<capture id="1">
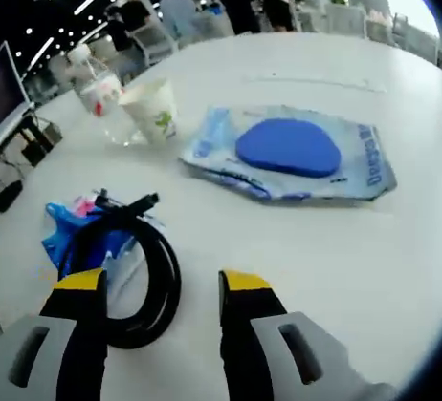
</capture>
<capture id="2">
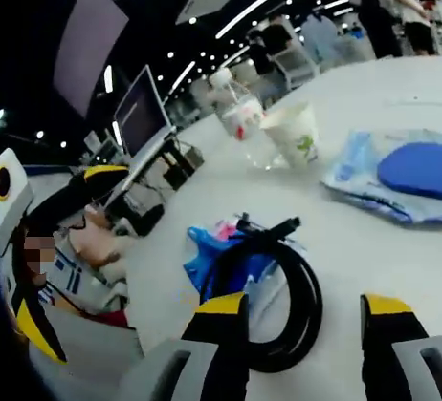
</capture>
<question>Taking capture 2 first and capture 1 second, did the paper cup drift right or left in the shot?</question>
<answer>left</answer>
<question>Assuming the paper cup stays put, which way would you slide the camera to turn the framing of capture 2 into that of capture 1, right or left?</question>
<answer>right</answer>
